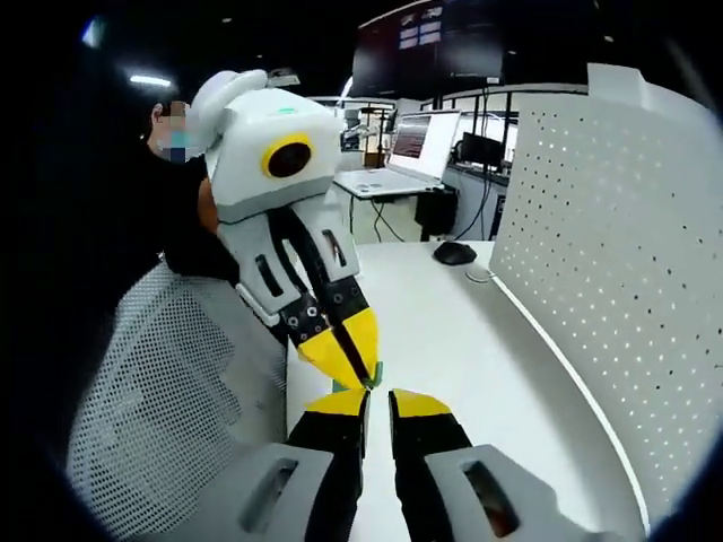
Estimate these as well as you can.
Operator: How much distance separates the camera from the spot at pixel x=228, y=203? (Unit: centimeters) Leave out the unit.
Robot: 10.1
Operator: What distance separates the spot at pixel x=237, y=130 from the camera? (Unit: centimeters) Leave out the unit.
Robot: 7.3
Operator: what depth is the spot at pixel x=316, y=383 at
(Unit: centimeters) Leave out the unit.
Robot: 24.6
Operator: Is the spot at pixel x=277, y=353 farther from the camera than the spot at pixel x=292, y=297, or is it the other way around?
Robot: spot at pixel x=277, y=353
Operator: depth from camera for the spot at pixel x=388, y=379
(Unit: centimeters) Leave out the unit.
Robot: 25.5
Operator: Find the depth of the spot at pixel x=435, y=383. (Unit: centimeters) Leave out the unit.
Robot: 25.2
Operator: how far is the spot at pixel x=237, y=130 from the spot at pixel x=388, y=379 in real life
(Unit: centimeters) Leave out the unit.
Robot: 26.5
